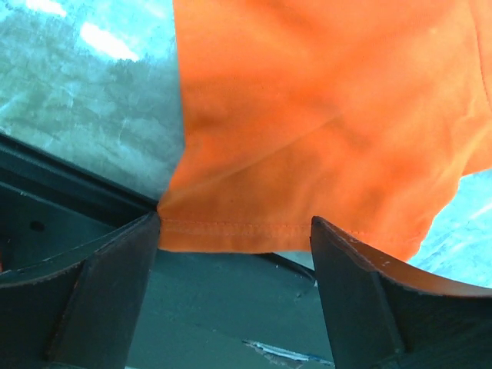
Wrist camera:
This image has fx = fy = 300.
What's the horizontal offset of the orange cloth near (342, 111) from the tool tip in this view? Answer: 0.051 meters to the right
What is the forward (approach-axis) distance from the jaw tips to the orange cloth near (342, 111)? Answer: ~0.034 meters
